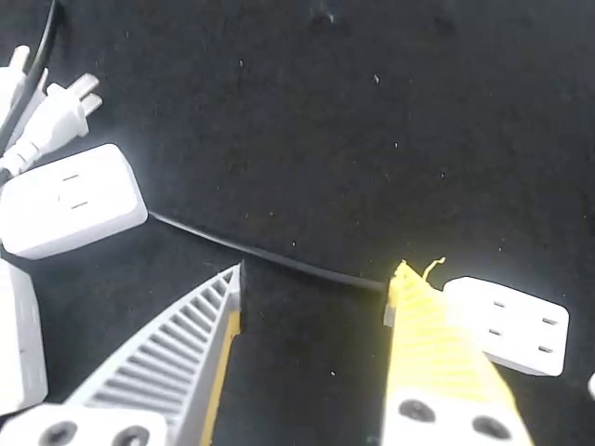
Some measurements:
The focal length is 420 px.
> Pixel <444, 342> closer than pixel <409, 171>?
Yes.
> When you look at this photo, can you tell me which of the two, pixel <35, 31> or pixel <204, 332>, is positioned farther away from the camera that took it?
Pixel <35, 31>.
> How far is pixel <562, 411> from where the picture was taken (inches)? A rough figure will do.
7 in.
